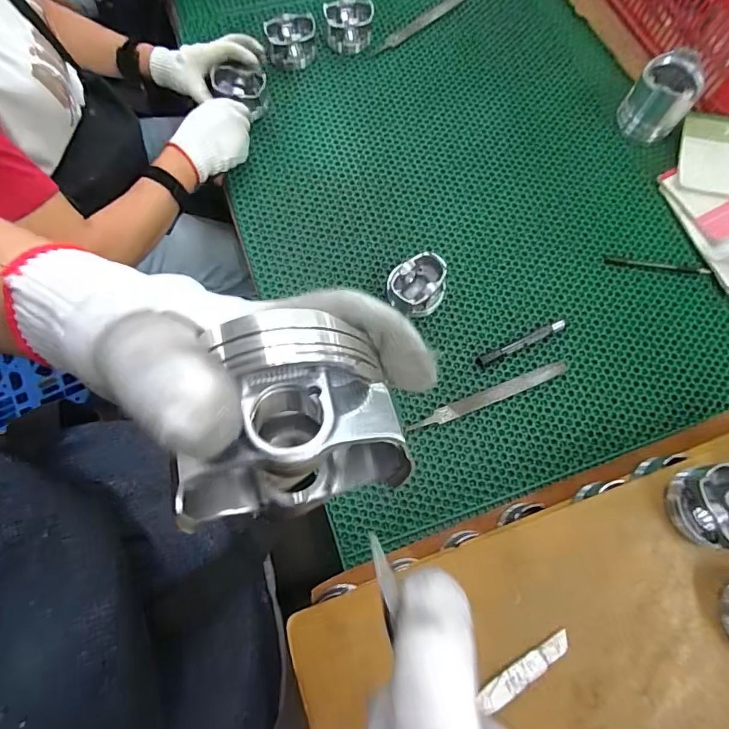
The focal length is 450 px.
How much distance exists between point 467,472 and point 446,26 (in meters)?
0.772

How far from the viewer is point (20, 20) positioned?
0.537 metres

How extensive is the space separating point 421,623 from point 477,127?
0.811m

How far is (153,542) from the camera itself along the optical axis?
295 millimetres

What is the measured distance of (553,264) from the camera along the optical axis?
67.1cm

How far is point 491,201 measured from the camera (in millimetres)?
710

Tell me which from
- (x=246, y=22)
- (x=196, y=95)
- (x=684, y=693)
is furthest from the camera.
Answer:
(x=246, y=22)

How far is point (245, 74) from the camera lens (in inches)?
27.73

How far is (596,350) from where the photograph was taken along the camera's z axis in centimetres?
63.3

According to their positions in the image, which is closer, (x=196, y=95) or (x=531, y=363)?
(x=531, y=363)

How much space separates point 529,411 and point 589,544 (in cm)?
19.1

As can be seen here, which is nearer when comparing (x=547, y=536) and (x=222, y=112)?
(x=547, y=536)

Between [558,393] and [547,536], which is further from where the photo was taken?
[558,393]

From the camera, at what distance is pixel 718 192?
689 mm

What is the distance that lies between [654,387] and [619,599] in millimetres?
307

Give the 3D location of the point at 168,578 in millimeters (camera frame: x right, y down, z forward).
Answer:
(-124, 136, 285)

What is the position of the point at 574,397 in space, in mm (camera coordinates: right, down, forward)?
(286, 46, 614)

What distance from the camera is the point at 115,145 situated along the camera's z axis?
0.652 metres

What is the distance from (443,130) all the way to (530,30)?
0.861 feet

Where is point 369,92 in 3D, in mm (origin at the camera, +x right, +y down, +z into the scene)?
(8, -460, 760)

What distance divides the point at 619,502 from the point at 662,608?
0.102 m

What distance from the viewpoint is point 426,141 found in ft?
2.432

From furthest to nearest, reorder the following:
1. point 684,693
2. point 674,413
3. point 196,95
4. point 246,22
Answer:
point 246,22 → point 196,95 → point 674,413 → point 684,693
